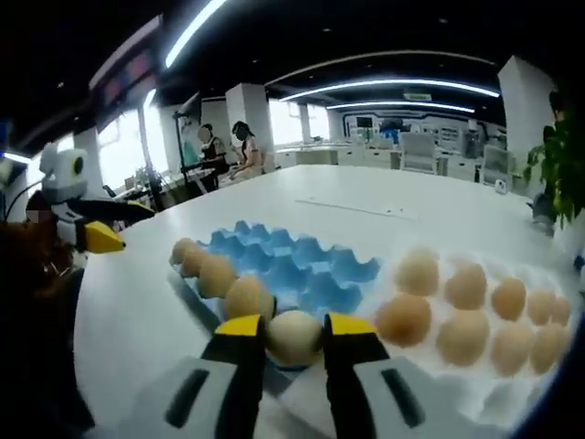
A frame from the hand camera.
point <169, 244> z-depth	13.4 in
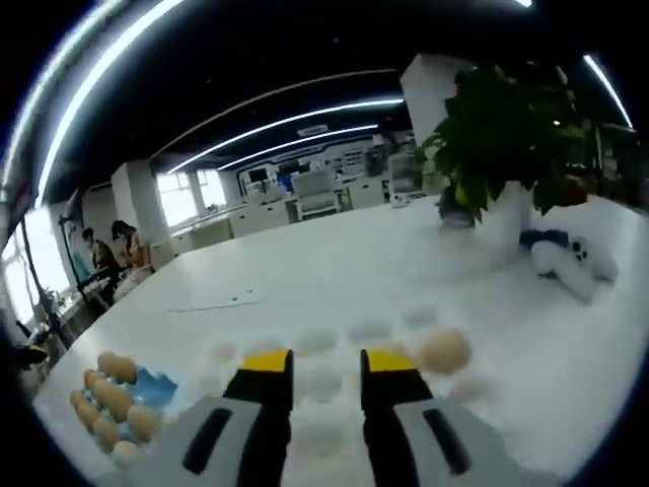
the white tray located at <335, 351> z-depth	8.2 in
